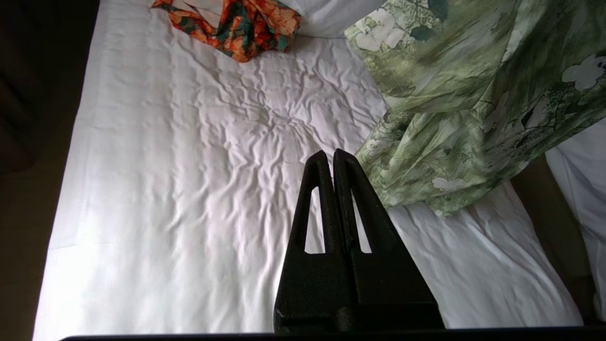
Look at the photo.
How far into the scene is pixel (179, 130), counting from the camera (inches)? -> 30.4 inches
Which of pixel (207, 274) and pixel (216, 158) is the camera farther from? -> pixel (216, 158)
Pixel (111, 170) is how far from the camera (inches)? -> 26.8 inches
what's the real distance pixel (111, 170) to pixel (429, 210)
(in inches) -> 30.5 inches
